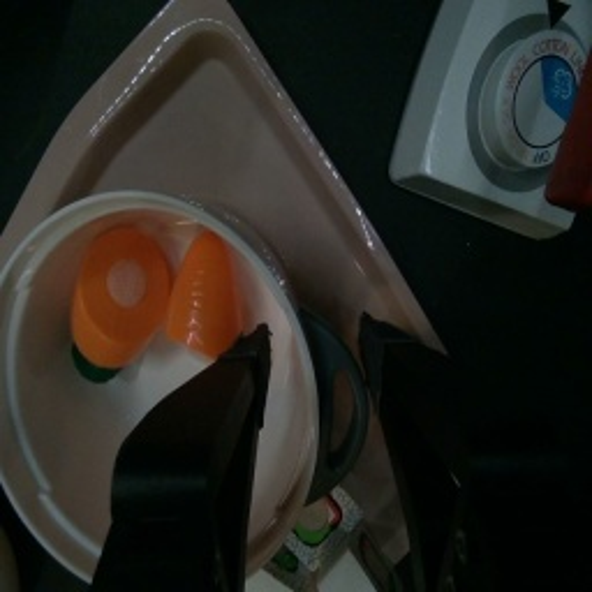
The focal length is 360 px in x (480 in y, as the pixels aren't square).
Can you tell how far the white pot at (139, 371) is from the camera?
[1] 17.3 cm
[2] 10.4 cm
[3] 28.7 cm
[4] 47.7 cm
[1]
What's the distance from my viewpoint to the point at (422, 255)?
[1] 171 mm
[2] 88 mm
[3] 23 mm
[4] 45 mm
[1]
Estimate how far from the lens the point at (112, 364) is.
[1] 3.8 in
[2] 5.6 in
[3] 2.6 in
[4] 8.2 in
[2]
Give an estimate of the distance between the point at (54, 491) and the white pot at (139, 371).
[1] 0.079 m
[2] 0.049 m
[2]
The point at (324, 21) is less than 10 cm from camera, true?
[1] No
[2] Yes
[1]
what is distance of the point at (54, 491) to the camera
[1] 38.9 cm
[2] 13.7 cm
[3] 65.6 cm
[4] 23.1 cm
[2]
